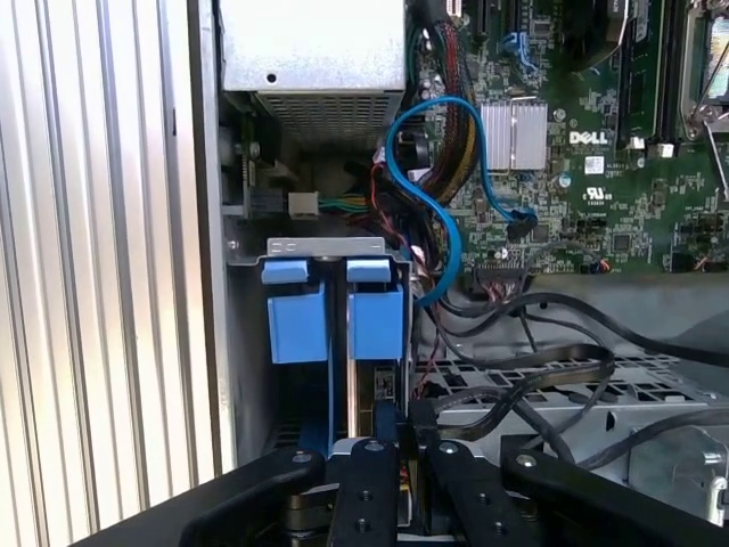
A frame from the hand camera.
closest to cam between the disk @ (362, 388) and the point at (191, 529)?
=> point at (191, 529)
Depth reading at the point at (353, 107)? [inches] Digits only.
=> 6.9
For this image, is the camera closer to the point at (329, 120) or not, when compared with the point at (47, 462)? Yes or no?
=> Yes
In this image, is the point at (631, 62) over 4.7 inches away from the camera? Yes or no?
=> Yes
If you measured straight from the point at (353, 107) to the disk @ (362, 388) with a ruler, what would you get? [inches] Digits only.
=> 4.4
Less than 10 inches between the lens and the point at (248, 397)? Yes or no?
=> Yes
